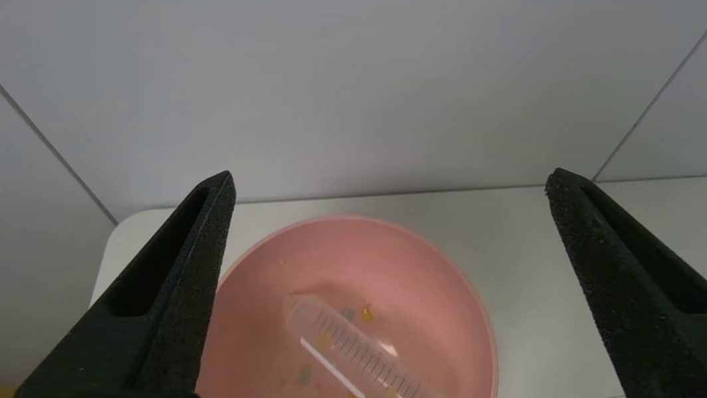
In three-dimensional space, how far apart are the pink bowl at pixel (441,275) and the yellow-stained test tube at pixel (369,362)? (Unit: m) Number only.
0.079

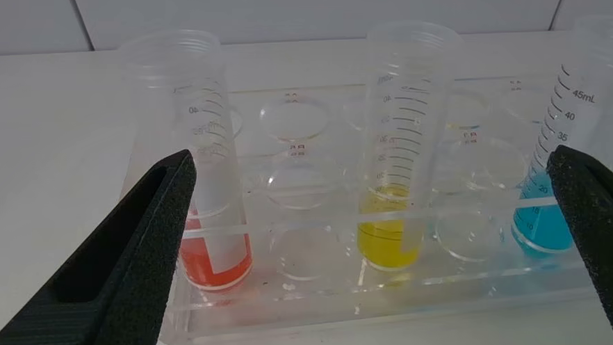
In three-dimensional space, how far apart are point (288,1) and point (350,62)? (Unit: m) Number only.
0.071

